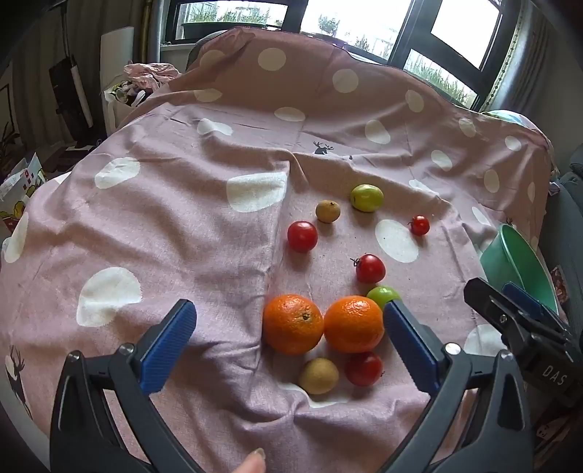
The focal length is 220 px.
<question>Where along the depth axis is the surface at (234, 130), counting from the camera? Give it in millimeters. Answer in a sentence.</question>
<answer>Its depth is about 340 mm.</answer>
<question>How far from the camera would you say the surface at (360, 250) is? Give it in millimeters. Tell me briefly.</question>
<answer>Looks like 236 mm.</answer>
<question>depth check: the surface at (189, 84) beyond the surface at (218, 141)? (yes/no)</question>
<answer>yes</answer>
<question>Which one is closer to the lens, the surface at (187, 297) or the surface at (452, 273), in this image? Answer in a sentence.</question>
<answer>It's the surface at (187, 297).</answer>
